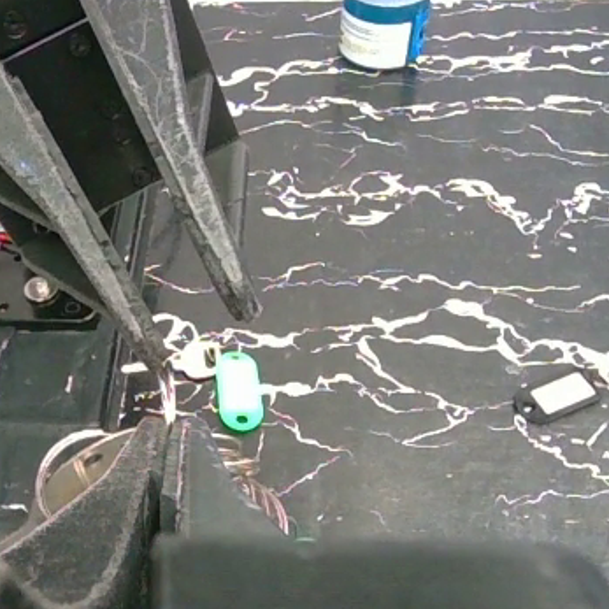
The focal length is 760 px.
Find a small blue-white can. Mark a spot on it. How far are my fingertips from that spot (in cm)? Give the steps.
Where the fingertips would meet: at (169, 433), depth ≈ 14.9 cm
Small blue-white can: at (386, 0), depth ≈ 54.1 cm
Ahead = object depth − fingertip depth = 54.1 − 14.9 = 39.2 cm
Right of the fingertips ≈ 13.4 cm
Down from the fingertips ≈ -26.2 cm
Total distance = √(ahead² + right² + down²) = √(39.2² + 13.4² + (-26.2)²) = 49.0 cm
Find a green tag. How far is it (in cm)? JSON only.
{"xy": [237, 374], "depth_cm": 40.0}
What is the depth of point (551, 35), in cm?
60.1
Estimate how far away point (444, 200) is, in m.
0.48
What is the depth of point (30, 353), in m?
0.43
